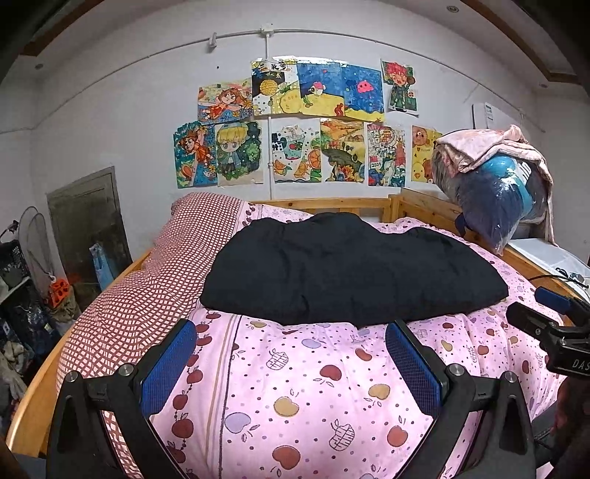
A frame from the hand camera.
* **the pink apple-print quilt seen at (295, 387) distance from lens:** 6.9 inches.
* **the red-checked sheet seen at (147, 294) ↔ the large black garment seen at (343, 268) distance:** 12.0 inches.
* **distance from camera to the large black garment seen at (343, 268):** 12.1 inches.
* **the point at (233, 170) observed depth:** 44.3 inches.
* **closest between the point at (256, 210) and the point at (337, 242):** The point at (337, 242).
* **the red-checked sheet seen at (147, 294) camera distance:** 12.3 inches.
